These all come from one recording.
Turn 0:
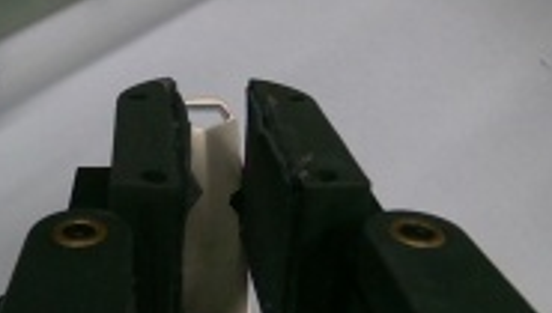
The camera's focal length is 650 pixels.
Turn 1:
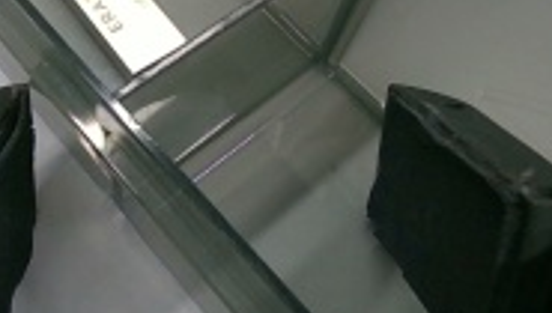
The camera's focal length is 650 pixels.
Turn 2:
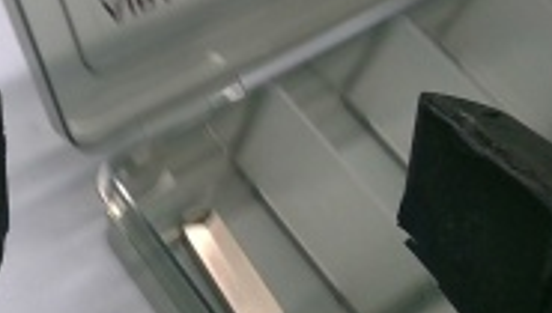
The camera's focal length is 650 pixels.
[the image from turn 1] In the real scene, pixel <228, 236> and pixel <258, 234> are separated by 1.8 inches, point to point.
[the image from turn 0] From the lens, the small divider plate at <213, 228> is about 3.7 inches away.
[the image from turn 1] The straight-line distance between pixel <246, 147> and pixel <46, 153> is 1.4 inches.
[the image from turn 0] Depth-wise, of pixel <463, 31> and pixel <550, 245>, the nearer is pixel <550, 245>.
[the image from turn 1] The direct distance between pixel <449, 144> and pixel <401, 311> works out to 1.5 inches.
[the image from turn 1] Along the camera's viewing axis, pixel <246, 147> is 4.4 inches out.
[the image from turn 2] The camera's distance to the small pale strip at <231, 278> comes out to 7.0 inches.
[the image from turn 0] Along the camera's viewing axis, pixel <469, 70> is 8.7 inches out.
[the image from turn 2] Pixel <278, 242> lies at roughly 7.6 inches from the camera.
